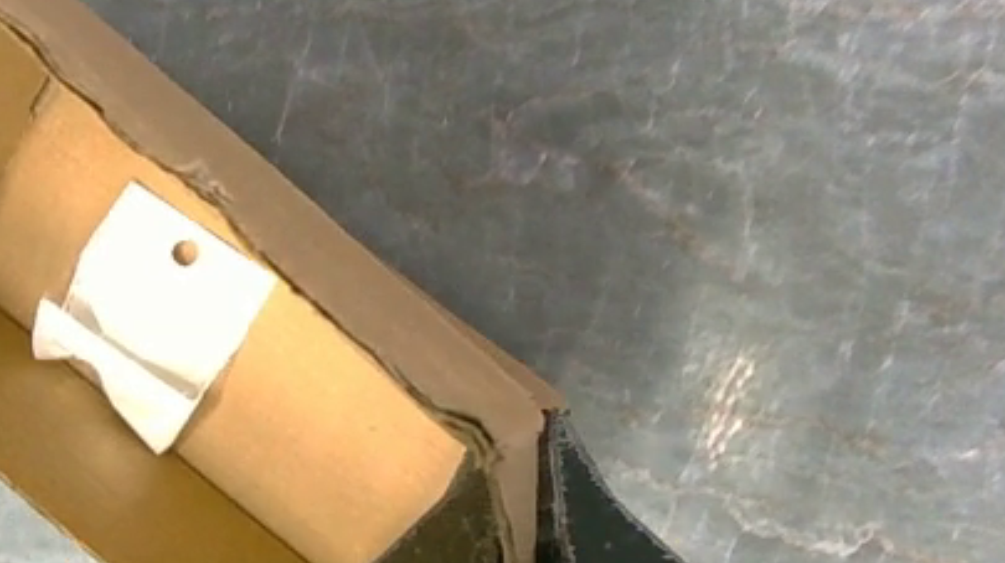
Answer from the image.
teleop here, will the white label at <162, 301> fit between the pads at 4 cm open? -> no
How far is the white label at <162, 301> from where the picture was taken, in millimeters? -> 277 mm
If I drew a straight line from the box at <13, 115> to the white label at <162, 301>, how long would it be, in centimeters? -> 6.6 cm
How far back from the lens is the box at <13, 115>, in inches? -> 10.7 in
